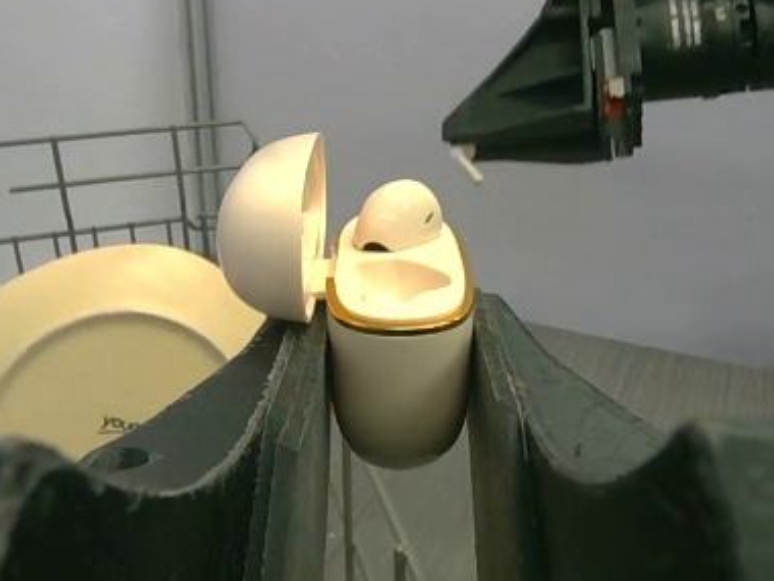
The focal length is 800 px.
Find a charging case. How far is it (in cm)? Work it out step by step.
Position in the image: (402, 306)
Edges: (260, 149), (462, 420)
Size in the image = √((462 - 260)² + (420 - 149)²) = 338 px
True size ≈ 5.1 cm
Depth = focal length · true size / size in the image = 800 · 5.1 / 338 = 12.1 cm
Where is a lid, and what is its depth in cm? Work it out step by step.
Position in the image: (275, 204)
Edges: (271, 143), (271, 314)
Size in the image = 314 - 143 = 171 px
True size ≈ 2.6 cm
Depth = focal length · true size / size in the image = 800 · 2.6 / 171 = 12.2 cm
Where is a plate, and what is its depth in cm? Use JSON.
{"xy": [106, 333], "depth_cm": 41.3}
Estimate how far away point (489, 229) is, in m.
0.890
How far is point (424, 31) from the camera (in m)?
0.862
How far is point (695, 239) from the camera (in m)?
0.799
